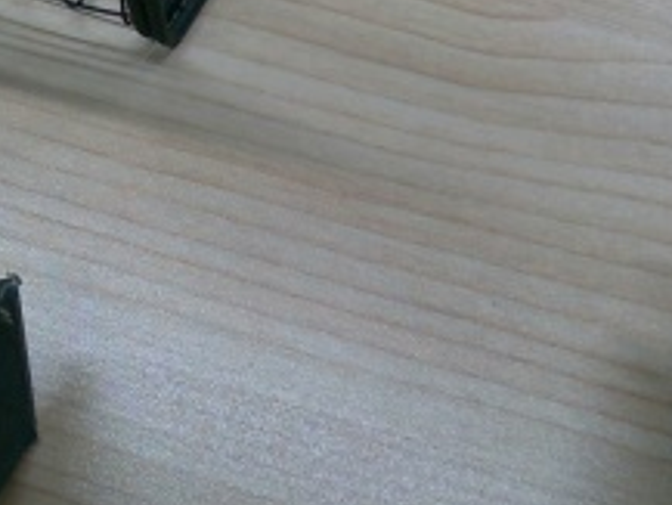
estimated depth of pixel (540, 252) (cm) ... 11
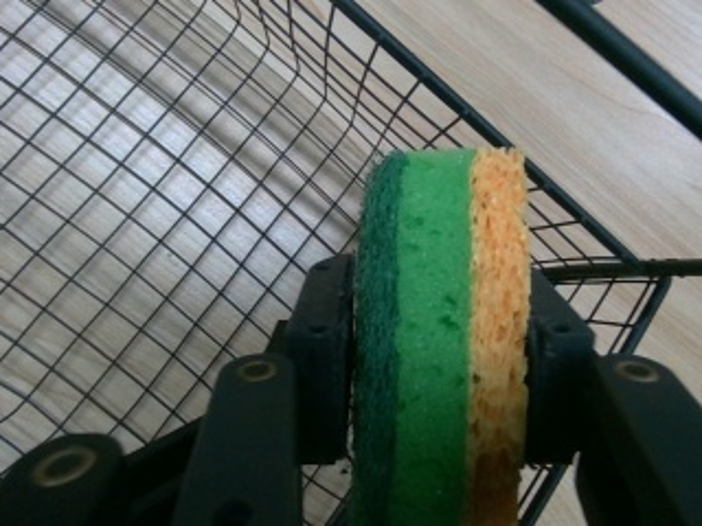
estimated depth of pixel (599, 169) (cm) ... 20
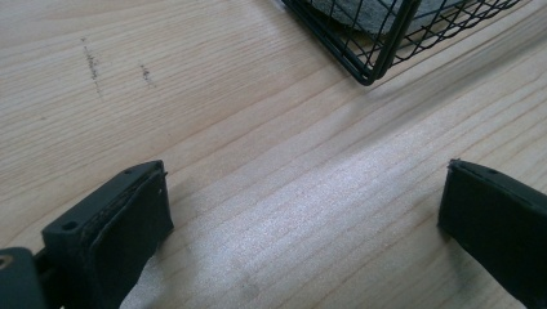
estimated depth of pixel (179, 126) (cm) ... 11
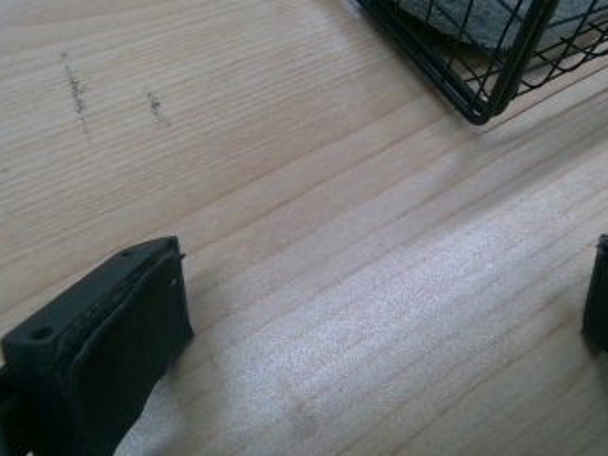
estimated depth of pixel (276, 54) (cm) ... 14
